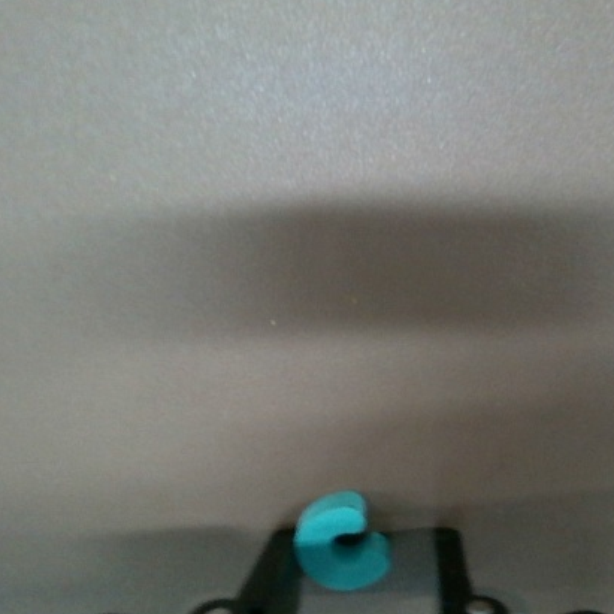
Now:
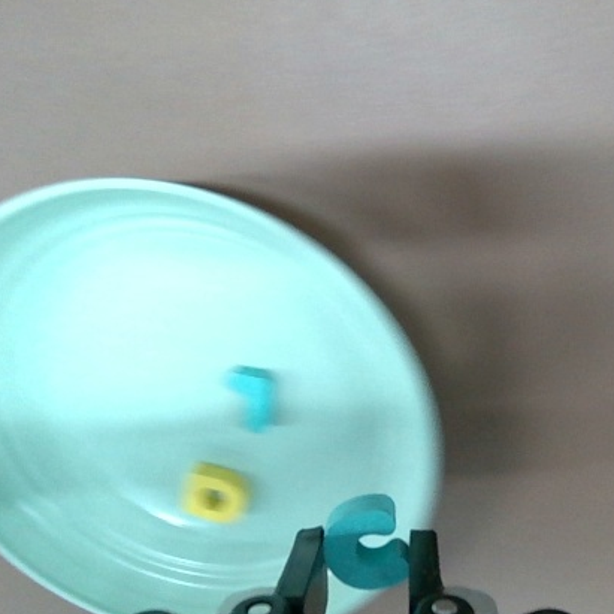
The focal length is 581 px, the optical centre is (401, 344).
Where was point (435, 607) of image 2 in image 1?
on the gripper
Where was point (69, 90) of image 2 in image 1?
out of view
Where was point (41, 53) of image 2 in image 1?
out of view
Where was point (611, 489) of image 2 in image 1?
[3, 580]
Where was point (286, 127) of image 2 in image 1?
out of view
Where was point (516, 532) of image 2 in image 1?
out of view
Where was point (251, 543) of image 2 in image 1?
out of view
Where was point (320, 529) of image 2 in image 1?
on the gripper
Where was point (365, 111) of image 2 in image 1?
out of view
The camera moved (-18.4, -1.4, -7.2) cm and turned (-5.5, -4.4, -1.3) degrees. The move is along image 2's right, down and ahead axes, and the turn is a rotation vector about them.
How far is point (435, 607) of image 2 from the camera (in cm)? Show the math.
In image 1: it moves with the camera, so can't triangulate
Depth by eye ≈ 11.7 cm
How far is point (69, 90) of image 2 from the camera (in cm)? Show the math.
In image 1: out of view, so can't triangulate
Depth by eye ≈ 19.4 cm
